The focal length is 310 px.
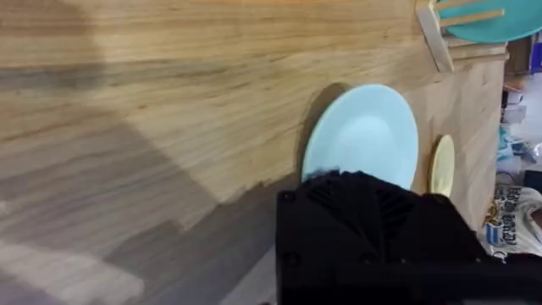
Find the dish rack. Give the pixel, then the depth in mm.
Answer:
(445, 34), 350 mm

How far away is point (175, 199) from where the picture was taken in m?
0.13

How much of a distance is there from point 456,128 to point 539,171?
2055mm

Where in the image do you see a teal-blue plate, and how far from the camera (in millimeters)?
(496, 24), 313 millimeters

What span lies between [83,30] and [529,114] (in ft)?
8.88

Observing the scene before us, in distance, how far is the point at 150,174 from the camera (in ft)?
0.39

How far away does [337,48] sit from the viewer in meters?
0.21

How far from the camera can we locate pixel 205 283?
0.477 ft

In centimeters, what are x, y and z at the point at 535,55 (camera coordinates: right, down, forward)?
(176.5, -66.1, 203.8)

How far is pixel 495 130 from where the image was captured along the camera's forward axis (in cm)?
91.2

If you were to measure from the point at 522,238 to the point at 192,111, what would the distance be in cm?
194.6

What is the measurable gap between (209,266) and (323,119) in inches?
4.35

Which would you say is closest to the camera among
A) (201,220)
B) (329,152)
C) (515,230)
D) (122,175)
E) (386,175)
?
(122,175)

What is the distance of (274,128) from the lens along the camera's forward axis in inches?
6.80

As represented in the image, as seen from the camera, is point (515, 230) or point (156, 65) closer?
point (156, 65)

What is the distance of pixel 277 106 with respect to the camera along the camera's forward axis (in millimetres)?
173

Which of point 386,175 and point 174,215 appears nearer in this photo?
point 174,215

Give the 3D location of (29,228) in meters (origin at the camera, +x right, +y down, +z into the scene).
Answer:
(-0.072, 0.022, 0.093)

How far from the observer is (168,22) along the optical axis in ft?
0.40
